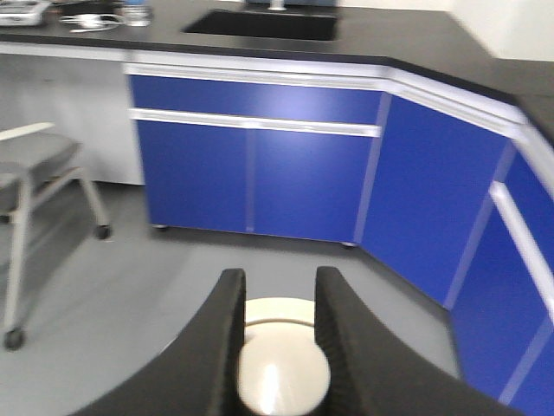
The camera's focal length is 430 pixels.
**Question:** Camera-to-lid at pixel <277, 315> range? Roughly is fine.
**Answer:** 5 inches

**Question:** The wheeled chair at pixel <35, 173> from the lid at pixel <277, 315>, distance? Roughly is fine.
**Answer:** 53 inches

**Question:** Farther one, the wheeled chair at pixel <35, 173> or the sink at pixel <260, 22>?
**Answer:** The sink

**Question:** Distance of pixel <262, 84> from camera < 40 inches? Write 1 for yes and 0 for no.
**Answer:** 0

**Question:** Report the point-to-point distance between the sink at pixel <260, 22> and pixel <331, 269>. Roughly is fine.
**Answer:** 63 inches

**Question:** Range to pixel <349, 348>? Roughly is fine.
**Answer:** 3 inches

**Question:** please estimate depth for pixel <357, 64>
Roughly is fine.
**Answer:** 47 inches

